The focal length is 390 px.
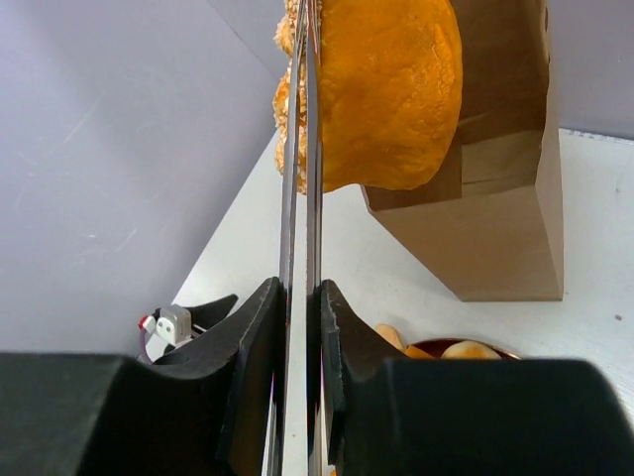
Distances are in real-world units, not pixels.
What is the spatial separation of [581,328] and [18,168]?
0.844 m

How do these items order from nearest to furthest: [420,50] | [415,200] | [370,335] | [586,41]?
[370,335] → [420,50] → [415,200] → [586,41]

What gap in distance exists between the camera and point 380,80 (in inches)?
6.72

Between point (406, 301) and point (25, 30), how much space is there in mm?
695

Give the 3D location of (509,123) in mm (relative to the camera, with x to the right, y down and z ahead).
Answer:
(269, -168, 538)

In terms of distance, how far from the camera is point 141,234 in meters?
0.804

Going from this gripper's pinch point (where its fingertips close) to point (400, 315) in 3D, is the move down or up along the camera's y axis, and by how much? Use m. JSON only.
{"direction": "down", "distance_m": 0.091}

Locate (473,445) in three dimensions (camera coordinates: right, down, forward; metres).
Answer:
(0.012, 0.016, 0.030)

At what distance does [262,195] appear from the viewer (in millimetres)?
840

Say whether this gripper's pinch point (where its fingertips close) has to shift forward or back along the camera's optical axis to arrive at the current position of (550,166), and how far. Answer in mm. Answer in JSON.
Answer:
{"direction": "forward", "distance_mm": 151}

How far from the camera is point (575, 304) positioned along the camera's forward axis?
18.44 inches

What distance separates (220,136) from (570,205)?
674 millimetres

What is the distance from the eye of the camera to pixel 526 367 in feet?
0.111

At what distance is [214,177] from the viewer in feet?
2.885

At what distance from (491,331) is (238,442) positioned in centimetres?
50.8

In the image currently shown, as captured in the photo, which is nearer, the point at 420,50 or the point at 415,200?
the point at 420,50

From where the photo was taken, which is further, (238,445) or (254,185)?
(254,185)

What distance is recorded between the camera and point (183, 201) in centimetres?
84.8

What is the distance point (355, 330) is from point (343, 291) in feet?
1.831

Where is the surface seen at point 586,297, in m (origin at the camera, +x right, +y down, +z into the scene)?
(0.326, 0.065, 0.465)

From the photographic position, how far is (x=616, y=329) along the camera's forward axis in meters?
0.439

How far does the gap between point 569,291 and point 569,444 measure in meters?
0.536

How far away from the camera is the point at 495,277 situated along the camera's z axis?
41.3cm

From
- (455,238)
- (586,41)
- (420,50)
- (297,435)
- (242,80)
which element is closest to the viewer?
(420,50)

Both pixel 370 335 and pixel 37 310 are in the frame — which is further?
pixel 37 310

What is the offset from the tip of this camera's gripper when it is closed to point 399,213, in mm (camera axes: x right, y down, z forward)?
(69, -39, 145)

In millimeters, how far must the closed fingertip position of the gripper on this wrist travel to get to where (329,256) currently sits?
539
